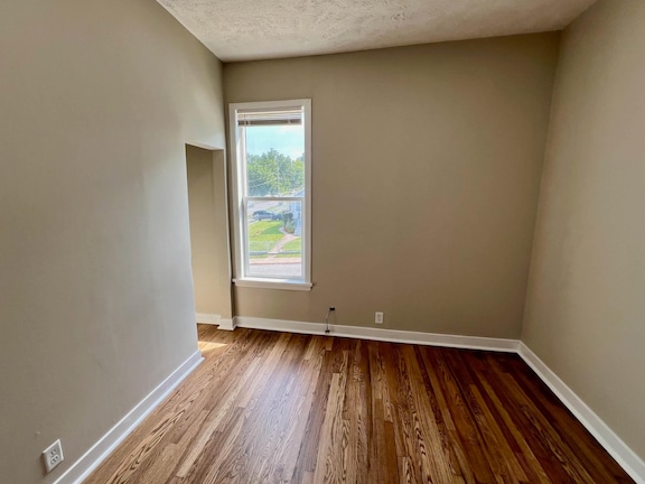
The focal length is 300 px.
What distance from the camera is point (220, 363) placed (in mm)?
2582

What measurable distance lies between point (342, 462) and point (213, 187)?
254cm

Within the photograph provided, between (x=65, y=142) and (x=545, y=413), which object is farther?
(x=545, y=413)

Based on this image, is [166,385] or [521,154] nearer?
[166,385]

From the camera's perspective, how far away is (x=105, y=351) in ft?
5.35

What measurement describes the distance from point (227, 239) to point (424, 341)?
7.29ft

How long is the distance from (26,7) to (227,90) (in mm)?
1834

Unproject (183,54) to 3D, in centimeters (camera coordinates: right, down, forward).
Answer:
(-106, -142, 227)

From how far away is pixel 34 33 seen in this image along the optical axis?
48.5 inches

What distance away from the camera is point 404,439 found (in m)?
1.82

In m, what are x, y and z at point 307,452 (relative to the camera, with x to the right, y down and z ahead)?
(-0.09, 1.20, 1.70)

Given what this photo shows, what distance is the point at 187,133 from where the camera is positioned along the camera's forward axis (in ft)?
7.74

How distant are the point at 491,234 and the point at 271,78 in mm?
2467

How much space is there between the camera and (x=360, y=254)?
2.97 metres

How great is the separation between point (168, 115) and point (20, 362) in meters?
1.69

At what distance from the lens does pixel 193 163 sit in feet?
9.91

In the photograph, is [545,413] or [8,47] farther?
[545,413]

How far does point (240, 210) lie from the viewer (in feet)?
10.2

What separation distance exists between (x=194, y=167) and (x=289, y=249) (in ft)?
4.18

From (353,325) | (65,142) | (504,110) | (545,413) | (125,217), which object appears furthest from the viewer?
(353,325)

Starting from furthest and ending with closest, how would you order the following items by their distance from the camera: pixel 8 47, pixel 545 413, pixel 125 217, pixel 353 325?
pixel 353 325
pixel 545 413
pixel 125 217
pixel 8 47

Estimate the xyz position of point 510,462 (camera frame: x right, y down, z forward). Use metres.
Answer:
(1.02, 1.21, 1.68)

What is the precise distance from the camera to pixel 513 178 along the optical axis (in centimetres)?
265
